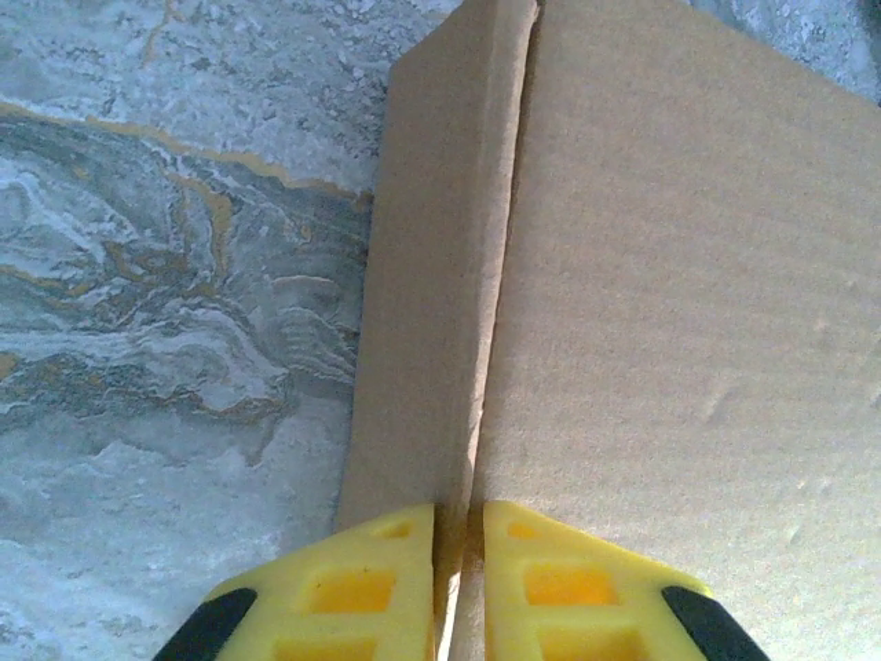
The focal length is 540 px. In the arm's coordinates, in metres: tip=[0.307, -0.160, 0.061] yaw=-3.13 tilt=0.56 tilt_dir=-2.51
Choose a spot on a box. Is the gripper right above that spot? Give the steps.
Box: at (622, 289)
Spot straight below the gripper: (403, 484)
Offset right in the image ≈ 0.036 m
Offset up in the image ≈ 0.042 m
Image right, in the arm's axes = (cos(yaw), sin(yaw)) = (cos(-3.13), sin(-3.13)) = (-1.000, -0.012)
Image up, in the arm's axes = (-sin(yaw), cos(yaw)) = (0.012, -1.000)
Move = offset right * image right + offset up * image up = 0.036 * (-1.000, -0.012) + 0.042 * (0.012, -1.000) = (-0.035, -0.042) m
New position = tip + move = (0.307, -0.160) + (-0.035, -0.042) = (0.272, -0.202) m
Length of the move = sqrt((-0.035)^2 + (-0.042)^2) = 0.055 m
Lined up (within 0.02 m)? 0.055 >= 0.02, so no
